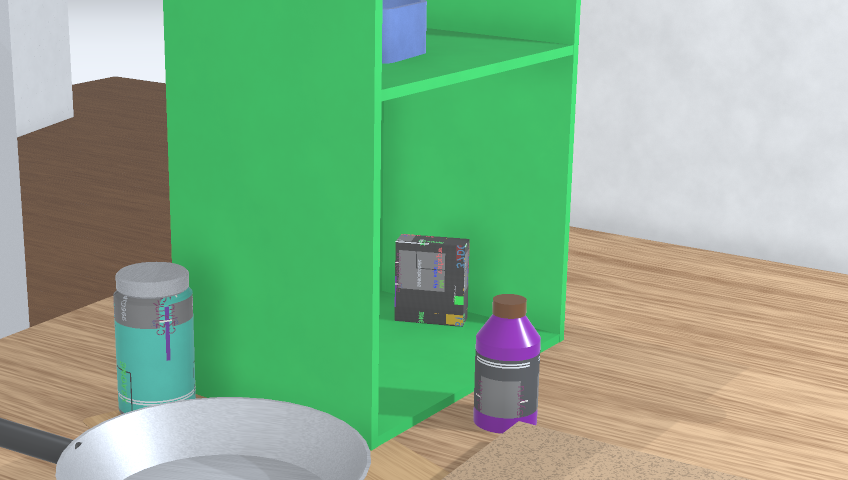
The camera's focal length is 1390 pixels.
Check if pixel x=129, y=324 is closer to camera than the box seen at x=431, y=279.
yes
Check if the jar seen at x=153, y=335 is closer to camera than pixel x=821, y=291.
yes
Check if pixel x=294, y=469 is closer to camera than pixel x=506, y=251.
yes
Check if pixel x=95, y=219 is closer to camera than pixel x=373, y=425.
no
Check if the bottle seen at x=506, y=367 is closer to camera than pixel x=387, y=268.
yes
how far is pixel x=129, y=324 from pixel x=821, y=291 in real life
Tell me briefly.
Somewhere around 0.84 meters.
